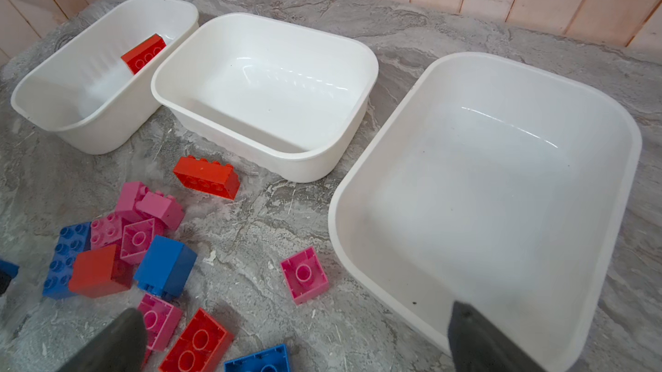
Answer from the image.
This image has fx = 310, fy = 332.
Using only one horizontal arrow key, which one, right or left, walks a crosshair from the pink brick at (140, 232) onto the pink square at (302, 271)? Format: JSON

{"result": "right"}

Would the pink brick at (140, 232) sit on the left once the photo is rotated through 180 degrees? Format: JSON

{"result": "no"}

